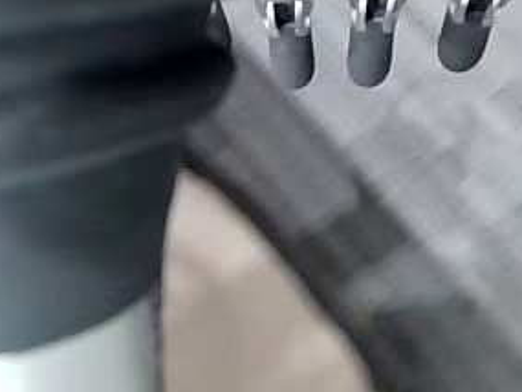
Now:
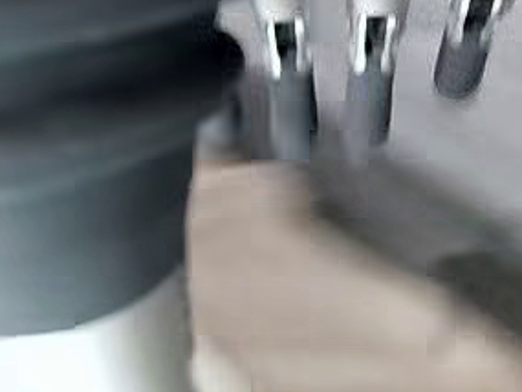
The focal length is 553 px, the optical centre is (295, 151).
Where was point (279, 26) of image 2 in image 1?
on the gripper
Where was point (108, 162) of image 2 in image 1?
on the gripper
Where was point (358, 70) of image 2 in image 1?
moved
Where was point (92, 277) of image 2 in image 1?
on the gripper
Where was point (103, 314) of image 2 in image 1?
on the gripper
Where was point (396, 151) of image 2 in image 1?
hidden
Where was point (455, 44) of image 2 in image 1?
on the gripper
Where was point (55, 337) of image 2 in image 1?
on the gripper
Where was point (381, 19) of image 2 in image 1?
on the gripper
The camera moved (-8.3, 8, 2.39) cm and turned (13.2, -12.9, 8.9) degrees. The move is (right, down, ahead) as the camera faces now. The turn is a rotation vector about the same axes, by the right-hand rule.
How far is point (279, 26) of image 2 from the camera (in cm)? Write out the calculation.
Match in image 1: it moves with the camera, so can't triangulate
Depth ≈ 15.4 cm
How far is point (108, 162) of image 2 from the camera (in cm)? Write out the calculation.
Match in image 1: it moves with the camera, so can't triangulate
Depth ≈ 6.6 cm
